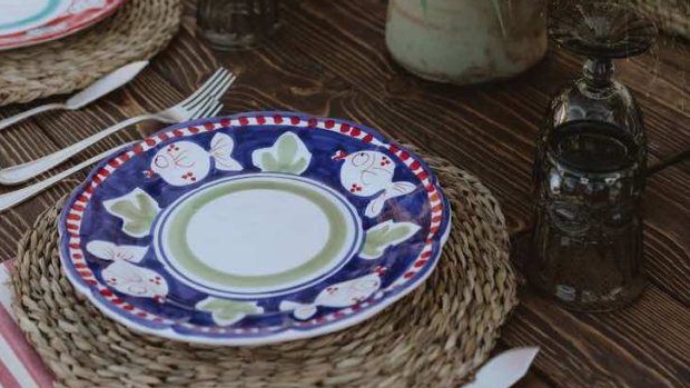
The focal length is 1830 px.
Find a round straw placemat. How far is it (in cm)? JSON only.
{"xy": [287, 371], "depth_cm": 114.6}
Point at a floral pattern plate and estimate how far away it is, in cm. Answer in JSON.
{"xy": [254, 228], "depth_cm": 125.0}
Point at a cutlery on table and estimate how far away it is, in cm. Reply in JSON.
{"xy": [59, 177], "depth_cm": 134.0}
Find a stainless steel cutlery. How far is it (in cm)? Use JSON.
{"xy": [163, 115], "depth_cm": 140.9}
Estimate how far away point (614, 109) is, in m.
1.223
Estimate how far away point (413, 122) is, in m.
1.423
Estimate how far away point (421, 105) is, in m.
1.449
